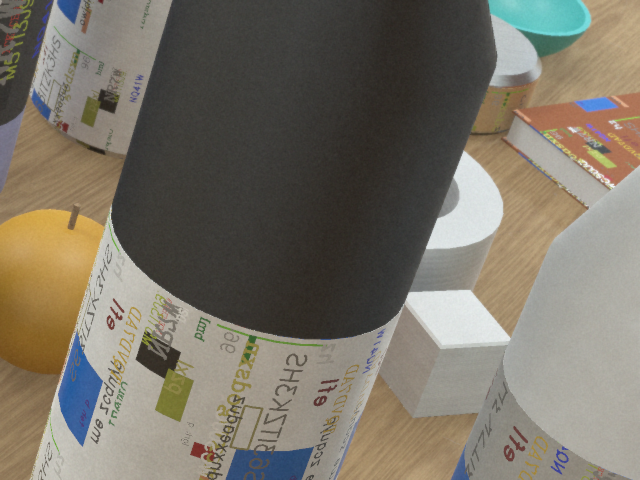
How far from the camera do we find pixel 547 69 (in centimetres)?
117.1

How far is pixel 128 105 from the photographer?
3.063ft

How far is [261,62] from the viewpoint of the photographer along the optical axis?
548 millimetres

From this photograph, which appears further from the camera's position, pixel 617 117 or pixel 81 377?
pixel 617 117

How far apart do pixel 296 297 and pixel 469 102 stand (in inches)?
2.72

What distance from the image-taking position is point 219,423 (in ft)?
1.97

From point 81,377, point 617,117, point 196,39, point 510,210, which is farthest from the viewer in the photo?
point 617,117

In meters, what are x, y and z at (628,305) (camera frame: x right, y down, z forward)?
(0.081, 0.017, 0.572)

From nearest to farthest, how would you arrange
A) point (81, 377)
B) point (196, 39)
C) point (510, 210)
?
point (196, 39)
point (81, 377)
point (510, 210)

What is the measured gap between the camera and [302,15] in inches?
21.46

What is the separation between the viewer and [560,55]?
1.19m

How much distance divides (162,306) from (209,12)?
0.276ft

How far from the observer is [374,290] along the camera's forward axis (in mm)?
589

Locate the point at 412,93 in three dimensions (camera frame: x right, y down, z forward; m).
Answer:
(0.023, -0.037, 0.552)

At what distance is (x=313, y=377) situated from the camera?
23.51 inches

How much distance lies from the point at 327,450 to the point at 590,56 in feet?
2.04

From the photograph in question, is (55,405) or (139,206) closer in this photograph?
(139,206)

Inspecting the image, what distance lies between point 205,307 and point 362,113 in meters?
0.07

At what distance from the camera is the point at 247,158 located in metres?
0.56

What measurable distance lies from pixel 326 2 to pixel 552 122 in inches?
21.42

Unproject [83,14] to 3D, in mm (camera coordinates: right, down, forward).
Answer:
(-100, -95, 922)

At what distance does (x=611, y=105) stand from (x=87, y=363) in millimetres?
551
